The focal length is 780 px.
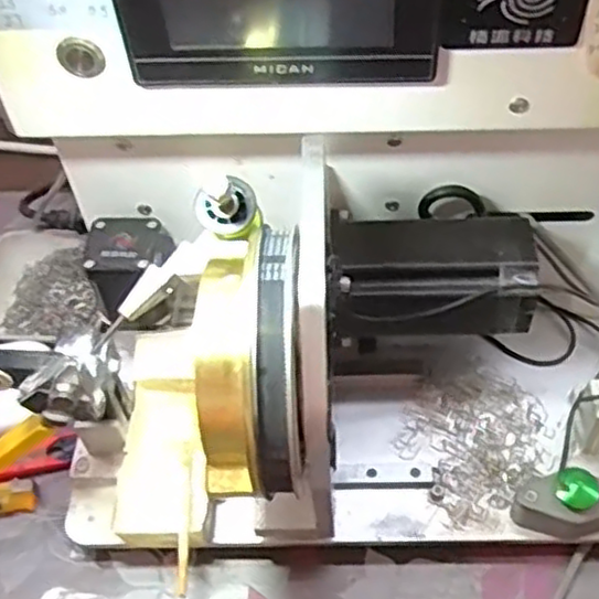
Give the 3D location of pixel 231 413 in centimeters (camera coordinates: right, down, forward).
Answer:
(-2.7, 4.7, 32.4)

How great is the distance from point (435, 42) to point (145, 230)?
0.704ft

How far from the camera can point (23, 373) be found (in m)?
0.390

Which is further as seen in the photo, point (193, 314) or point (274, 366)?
point (193, 314)

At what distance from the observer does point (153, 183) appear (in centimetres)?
47.1

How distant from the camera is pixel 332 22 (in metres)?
0.415

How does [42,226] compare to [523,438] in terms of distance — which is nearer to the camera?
[523,438]

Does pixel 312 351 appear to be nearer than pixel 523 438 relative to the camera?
Yes

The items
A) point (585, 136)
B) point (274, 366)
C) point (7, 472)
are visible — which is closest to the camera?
point (274, 366)

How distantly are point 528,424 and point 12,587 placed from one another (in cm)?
31.5

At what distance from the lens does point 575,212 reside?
0.469m

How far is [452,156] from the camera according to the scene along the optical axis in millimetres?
442

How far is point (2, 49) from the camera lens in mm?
349

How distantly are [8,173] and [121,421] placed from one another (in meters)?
0.382

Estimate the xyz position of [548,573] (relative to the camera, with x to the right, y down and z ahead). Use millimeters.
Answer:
(140, 153, 433)

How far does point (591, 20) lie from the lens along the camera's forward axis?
1.074 ft

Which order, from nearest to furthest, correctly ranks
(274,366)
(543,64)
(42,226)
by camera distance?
(274,366), (543,64), (42,226)

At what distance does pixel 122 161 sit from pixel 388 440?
224 mm

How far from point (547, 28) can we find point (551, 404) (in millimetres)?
238

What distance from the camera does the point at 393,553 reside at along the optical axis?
1.462 feet

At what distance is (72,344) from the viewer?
0.401 meters

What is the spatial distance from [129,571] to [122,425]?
85 millimetres

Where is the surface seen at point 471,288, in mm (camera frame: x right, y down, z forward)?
(93, -6, 417)
